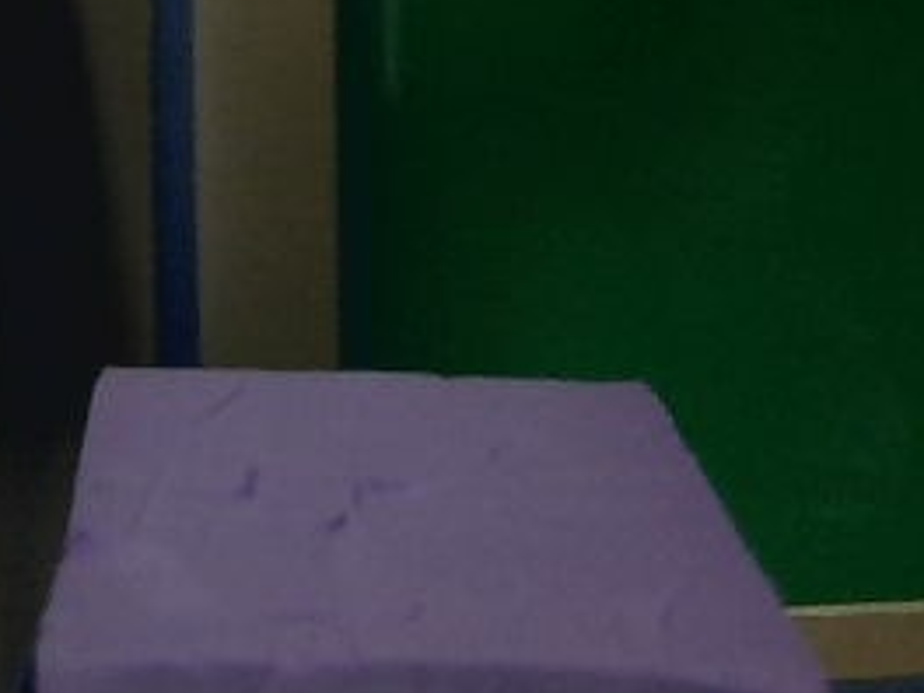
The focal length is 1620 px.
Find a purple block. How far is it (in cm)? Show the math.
Location: (414, 670)
Edges: (36, 675), (820, 675)
Apparent size = 820 - 36 = 784 px
Real size ≈ 6.4 cm
Distance from the camera = focal length * real size / apparent size = 1620 * 6.4 / 784 = 13.2 cm
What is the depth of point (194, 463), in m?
0.165
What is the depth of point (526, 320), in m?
0.300
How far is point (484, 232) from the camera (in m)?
0.298
